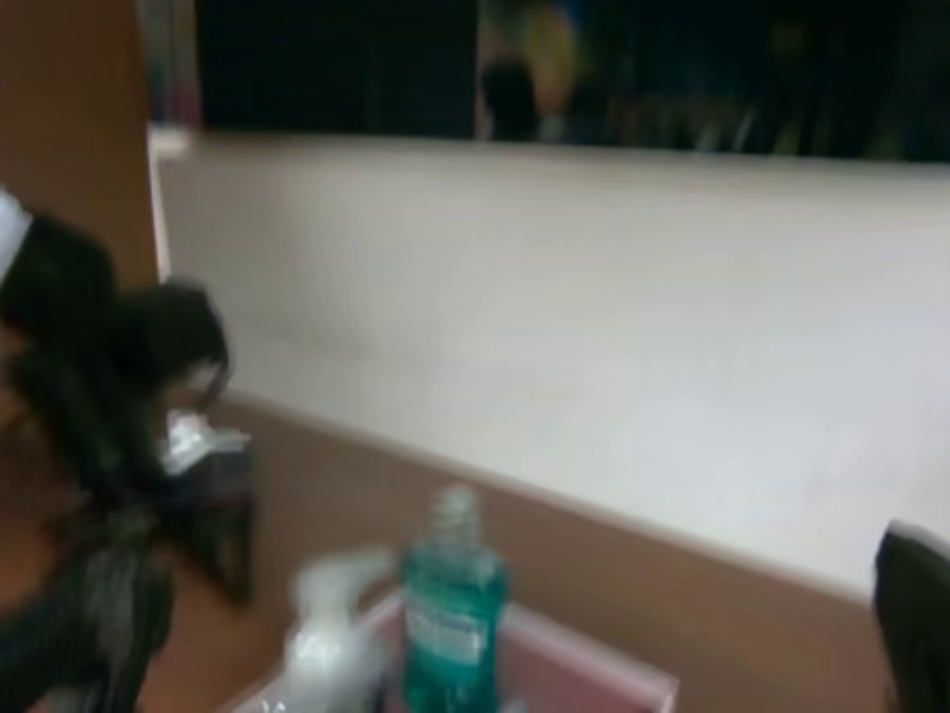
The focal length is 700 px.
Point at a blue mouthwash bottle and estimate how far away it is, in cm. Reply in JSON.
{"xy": [455, 573], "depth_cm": 44.3}
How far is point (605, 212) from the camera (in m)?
0.71
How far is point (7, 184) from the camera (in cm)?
89.2
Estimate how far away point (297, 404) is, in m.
1.00
